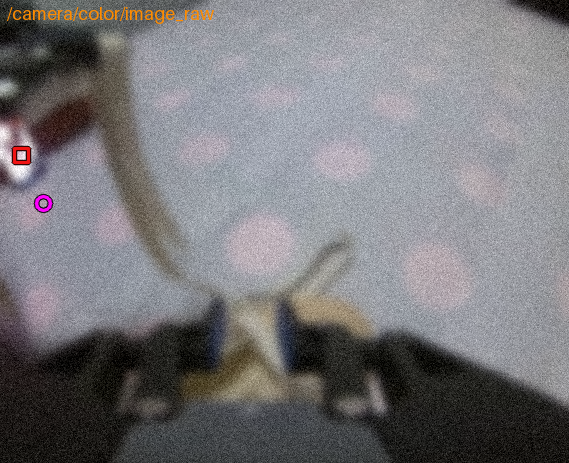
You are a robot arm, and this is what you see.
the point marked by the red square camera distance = 46.8 cm.
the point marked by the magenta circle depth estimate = 44.2 cm.
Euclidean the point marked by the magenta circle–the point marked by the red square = 13.2 cm.
